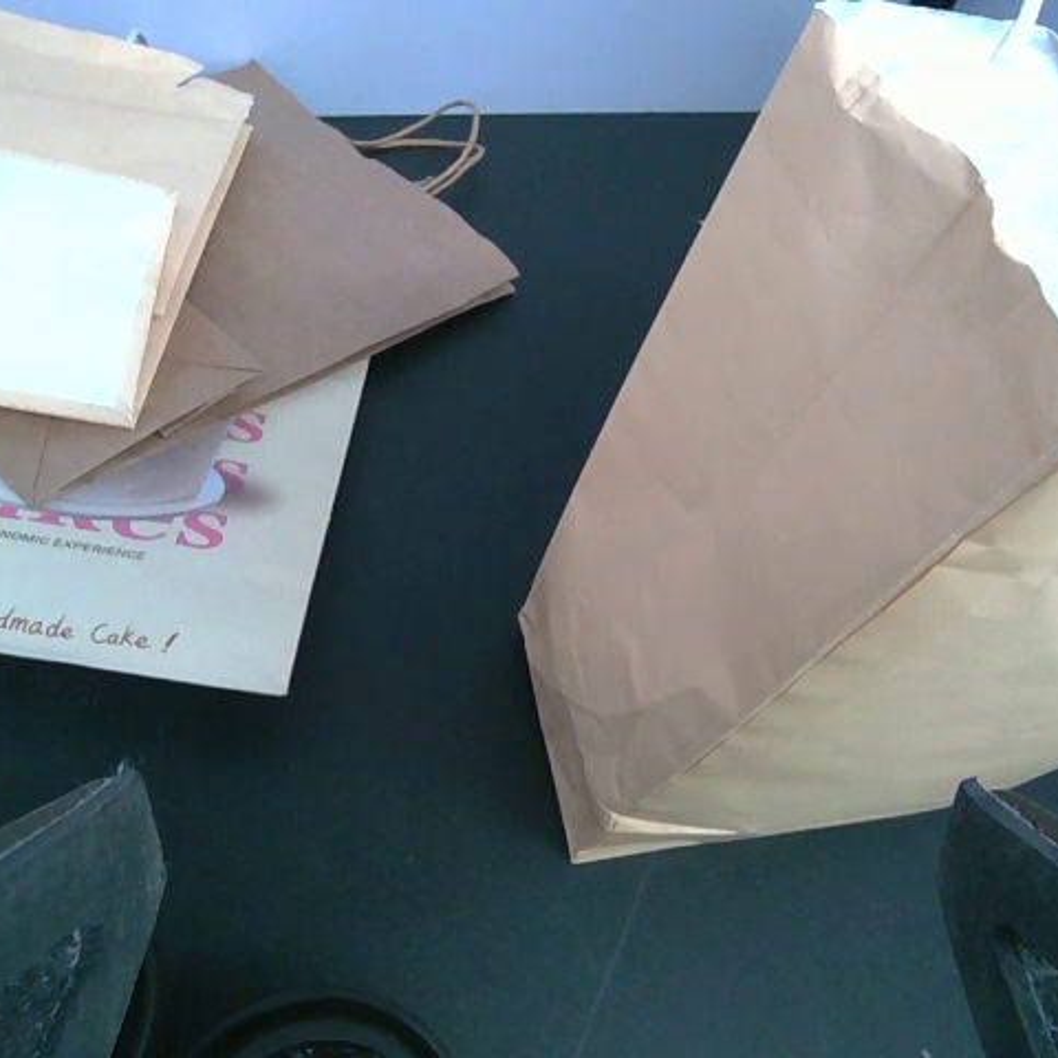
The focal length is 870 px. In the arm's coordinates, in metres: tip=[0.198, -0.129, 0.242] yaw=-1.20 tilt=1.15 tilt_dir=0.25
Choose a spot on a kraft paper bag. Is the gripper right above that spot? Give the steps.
Kraft paper bag: pixel (876, 463)
Where the gripper would land: below the image
Offset right in the image ≈ 0.068 m
Offset up in the image ≈ 0.085 m
Image right, in the arm's axes = (cos(yaw), sin(yaw)) = (cos(-1.20), sin(-1.20)) = (0.362, -0.932)
Image up, in the arm's axes = (-sin(yaw), cos(yaw)) = (0.932, 0.362)
Move = offset right * image right + offset up * image up = 0.068 * (0.362, -0.932) + 0.085 * (0.932, 0.362) = (0.104, -0.033) m
Goal = tip + move = (0.198, -0.129) + (0.104, -0.033) = (0.302, -0.162) m
Distance to move = sqrt(0.104^2 + (-0.033)^2) = 0.109 m
Lined up (within 0.02 m)? 0.109 >= 0.02, so no
